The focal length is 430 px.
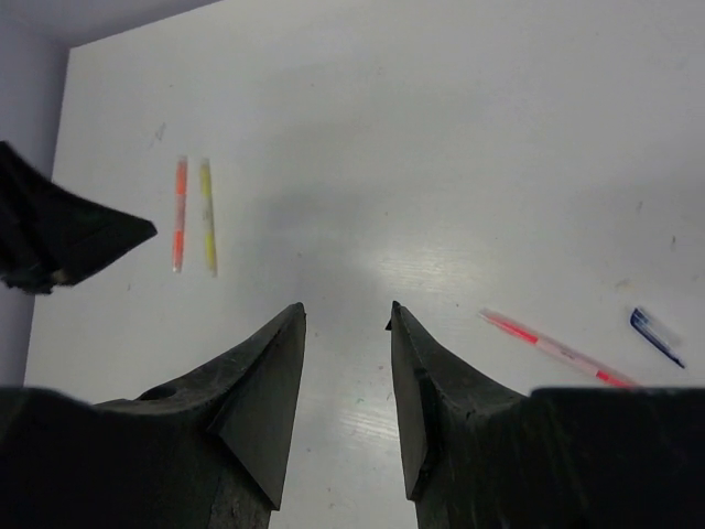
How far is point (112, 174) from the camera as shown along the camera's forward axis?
628 millimetres

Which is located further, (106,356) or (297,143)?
(106,356)

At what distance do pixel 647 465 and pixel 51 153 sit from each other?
89.7 cm

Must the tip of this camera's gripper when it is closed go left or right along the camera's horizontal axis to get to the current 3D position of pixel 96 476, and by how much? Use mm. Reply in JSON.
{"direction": "left", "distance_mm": 20}

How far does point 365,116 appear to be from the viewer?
1.494 ft

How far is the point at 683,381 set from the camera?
0.312 m

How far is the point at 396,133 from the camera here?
17.23 inches

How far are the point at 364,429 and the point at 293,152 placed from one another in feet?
1.000

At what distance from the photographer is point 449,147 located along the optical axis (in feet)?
1.348

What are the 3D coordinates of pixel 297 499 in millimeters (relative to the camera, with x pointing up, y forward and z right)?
(-242, 438, -64)

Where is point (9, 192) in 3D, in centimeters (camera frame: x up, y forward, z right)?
(4.6, 28.1, -23.1)

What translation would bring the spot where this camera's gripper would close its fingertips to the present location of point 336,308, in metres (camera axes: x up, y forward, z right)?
(-0.028, 0.294, -0.020)

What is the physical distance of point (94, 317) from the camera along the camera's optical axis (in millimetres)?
610

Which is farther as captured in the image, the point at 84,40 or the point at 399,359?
the point at 84,40

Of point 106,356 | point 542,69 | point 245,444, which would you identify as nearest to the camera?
point 245,444

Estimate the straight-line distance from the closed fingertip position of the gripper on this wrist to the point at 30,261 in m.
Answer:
0.250

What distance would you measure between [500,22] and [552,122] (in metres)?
0.114

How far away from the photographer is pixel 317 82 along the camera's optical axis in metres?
0.488

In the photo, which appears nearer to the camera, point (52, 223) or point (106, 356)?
point (52, 223)

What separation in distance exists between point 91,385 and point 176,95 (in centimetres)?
41.8

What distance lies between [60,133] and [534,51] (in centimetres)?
72.3

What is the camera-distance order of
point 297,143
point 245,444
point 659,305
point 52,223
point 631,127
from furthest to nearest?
point 297,143, point 631,127, point 659,305, point 52,223, point 245,444

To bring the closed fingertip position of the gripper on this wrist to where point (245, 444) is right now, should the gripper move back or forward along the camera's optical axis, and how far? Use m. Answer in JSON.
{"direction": "back", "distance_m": 0.071}

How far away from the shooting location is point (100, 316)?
1.983 ft

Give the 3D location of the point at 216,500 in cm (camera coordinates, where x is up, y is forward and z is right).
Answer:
(-3.9, 7.0, -2.3)

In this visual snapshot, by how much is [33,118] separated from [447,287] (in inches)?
28.62

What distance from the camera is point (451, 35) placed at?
0.424 meters
